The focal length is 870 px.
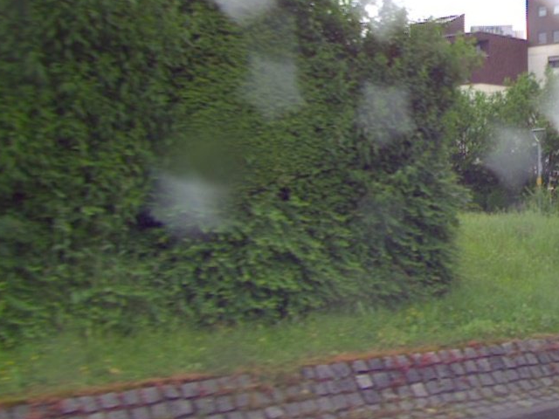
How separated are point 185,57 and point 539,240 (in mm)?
6988

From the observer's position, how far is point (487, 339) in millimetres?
6705

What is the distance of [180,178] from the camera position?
741cm

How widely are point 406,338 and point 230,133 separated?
225 centimetres

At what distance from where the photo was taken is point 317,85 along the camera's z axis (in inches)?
316

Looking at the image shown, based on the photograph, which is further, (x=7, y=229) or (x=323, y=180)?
(x=323, y=180)

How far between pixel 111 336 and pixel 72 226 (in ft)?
3.07

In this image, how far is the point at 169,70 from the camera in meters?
7.51

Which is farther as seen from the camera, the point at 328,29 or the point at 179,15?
the point at 328,29

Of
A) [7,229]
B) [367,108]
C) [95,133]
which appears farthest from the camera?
[367,108]

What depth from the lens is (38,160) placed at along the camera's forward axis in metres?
6.63

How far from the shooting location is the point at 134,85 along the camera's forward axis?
23.3 feet

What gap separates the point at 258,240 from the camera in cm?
725

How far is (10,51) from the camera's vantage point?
6.48m

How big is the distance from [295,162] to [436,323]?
1.84 metres

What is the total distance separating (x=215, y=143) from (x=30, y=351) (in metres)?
2.20

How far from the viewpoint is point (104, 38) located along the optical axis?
6879mm

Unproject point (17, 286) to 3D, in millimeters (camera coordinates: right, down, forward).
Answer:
(-1842, 537, 6654)

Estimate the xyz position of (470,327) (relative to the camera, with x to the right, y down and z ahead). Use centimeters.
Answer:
(154, 92, 686)

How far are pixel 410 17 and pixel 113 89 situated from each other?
3303 mm

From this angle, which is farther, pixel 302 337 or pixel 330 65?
pixel 330 65

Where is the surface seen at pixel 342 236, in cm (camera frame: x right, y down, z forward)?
(59, 24, 793)

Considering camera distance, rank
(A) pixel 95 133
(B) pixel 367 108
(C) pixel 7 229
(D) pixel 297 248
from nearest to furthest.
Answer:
(C) pixel 7 229 → (A) pixel 95 133 → (D) pixel 297 248 → (B) pixel 367 108
